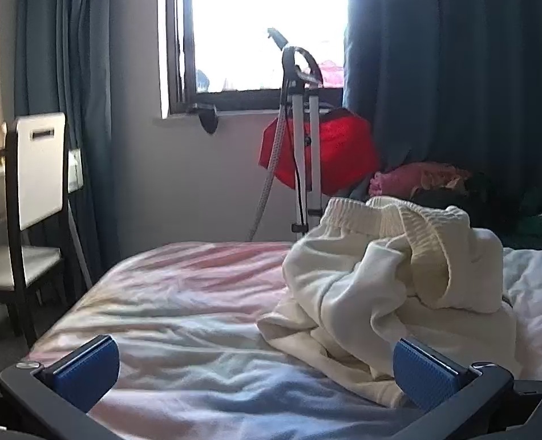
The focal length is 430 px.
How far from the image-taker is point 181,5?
1748 millimetres

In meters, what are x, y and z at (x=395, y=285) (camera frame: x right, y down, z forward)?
(0.129, 0.068, 0.426)

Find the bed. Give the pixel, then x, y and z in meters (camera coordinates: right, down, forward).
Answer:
(197,331), at (-0.090, 0.138, 0.508)

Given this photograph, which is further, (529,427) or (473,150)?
(473,150)

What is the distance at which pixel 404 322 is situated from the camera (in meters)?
0.422

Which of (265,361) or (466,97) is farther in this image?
(466,97)

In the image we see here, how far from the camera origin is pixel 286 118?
4.255 feet

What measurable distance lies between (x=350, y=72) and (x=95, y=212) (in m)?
1.303

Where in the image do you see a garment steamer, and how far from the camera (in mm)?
(303,138), 1266 mm

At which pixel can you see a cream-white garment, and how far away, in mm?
(391,292), 422 mm

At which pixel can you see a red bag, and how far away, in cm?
(328, 152), 140.1 cm

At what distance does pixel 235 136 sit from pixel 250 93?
0.201 metres

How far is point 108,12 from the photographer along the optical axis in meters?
1.643

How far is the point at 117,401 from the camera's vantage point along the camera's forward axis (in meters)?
0.375

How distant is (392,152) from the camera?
1612 millimetres

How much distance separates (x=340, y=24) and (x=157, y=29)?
80.6cm

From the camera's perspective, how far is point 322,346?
0.463 meters

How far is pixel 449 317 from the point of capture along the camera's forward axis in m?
0.428

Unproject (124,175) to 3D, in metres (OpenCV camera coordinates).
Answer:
(-0.688, -0.214, 1.920)

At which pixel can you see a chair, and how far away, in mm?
(32, 206), 1243 mm

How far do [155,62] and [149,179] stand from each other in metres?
0.539

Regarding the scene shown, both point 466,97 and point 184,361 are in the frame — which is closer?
point 184,361
